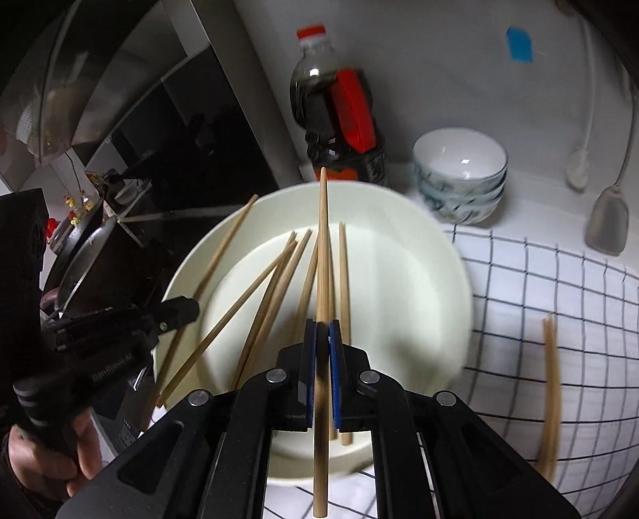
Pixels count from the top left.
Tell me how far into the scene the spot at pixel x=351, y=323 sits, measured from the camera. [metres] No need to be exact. roughly 0.22 metres
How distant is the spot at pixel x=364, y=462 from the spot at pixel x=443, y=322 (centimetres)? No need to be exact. roughly 13 centimetres
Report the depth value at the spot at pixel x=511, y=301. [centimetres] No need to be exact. roughly 20 centimetres
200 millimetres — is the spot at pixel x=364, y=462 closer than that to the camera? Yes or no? yes
